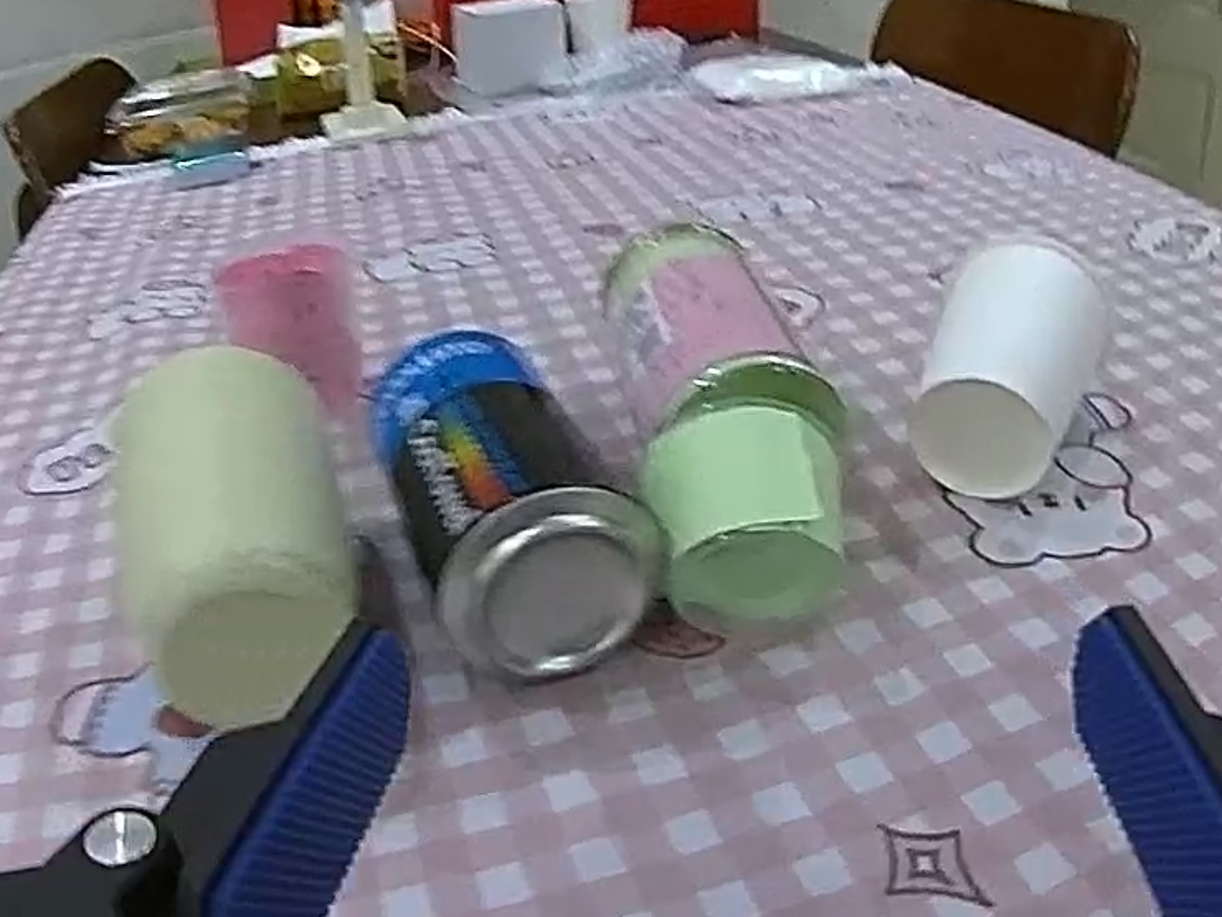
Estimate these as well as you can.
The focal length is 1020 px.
Question: Which vertical line of a 3x3 composition grid lies farther from the pink cup near (283,308): left or right?
Answer: right

Question: If the pink cup near (283,308) were stacked directly on top of the white paper cup near (1026,316), which way would the pink cup near (283,308) have to shift sideways in the image: right or left?
Answer: right

Question: Going by the picture, should the white paper cup near (1026,316) be shifted left or right to make it less off-centre?
Answer: left

